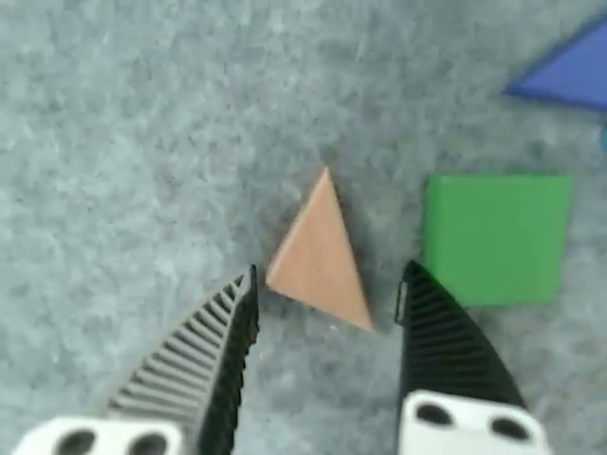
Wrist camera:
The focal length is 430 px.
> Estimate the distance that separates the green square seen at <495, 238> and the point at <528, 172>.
~22 mm.
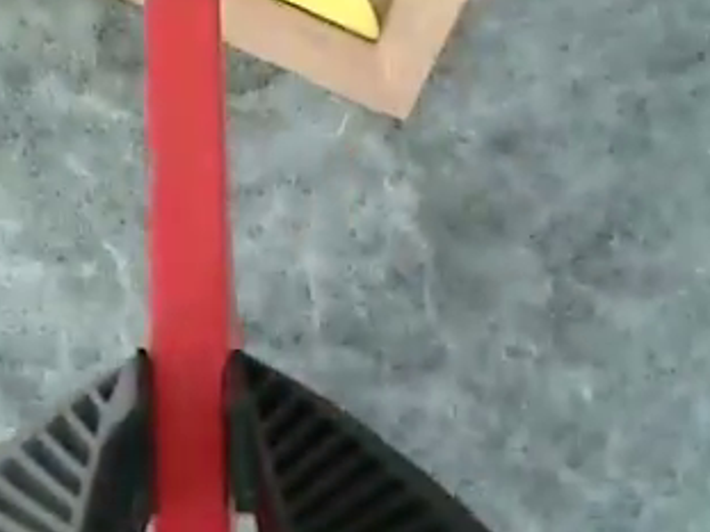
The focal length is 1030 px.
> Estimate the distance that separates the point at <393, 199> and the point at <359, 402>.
~42 mm.
